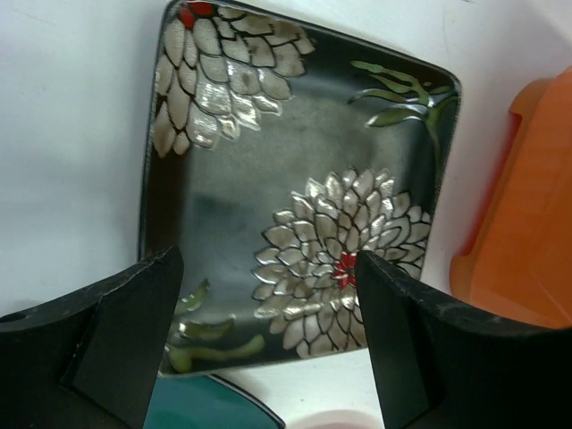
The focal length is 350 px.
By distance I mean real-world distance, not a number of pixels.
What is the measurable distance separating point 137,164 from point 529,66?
325 millimetres

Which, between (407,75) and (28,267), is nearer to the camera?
(28,267)

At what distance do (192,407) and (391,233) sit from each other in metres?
0.173

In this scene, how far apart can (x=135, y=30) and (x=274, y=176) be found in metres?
0.105

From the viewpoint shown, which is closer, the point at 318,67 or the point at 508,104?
the point at 318,67

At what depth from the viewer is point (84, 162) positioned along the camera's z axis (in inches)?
6.82

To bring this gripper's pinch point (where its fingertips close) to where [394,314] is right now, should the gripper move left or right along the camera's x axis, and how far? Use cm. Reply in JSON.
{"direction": "right", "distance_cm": 3.7}

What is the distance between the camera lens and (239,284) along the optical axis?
0.700 ft

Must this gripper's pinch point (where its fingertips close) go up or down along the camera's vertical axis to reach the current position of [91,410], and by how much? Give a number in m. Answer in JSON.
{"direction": "down", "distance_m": 0.029}

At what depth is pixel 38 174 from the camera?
16.6 centimetres

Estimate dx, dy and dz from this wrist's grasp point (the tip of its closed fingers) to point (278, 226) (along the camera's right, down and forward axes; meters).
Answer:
(0.005, -0.011, 0.070)

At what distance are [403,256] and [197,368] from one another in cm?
15.9

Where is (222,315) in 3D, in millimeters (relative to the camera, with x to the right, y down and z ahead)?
(-34, 58, 209)

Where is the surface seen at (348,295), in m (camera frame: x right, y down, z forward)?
(0.049, 0.055, 0.251)

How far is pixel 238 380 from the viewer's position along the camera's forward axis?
24.2 cm

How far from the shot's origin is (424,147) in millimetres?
235

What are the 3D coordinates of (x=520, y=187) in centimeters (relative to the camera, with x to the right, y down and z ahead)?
(18.8, -2.4, 27.0)

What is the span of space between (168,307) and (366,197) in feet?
0.509

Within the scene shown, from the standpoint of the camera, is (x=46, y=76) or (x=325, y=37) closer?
(x=46, y=76)

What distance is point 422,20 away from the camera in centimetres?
23.9

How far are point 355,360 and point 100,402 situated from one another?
23.9cm

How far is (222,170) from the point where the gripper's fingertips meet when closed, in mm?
68

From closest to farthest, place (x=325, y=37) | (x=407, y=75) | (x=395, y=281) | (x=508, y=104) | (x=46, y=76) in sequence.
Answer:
(x=395, y=281) < (x=46, y=76) < (x=325, y=37) < (x=407, y=75) < (x=508, y=104)

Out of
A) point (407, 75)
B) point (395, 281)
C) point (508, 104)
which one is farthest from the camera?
point (508, 104)

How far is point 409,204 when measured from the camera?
24.7cm

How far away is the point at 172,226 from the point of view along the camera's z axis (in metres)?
0.184

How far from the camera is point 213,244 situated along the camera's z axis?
0.201 m
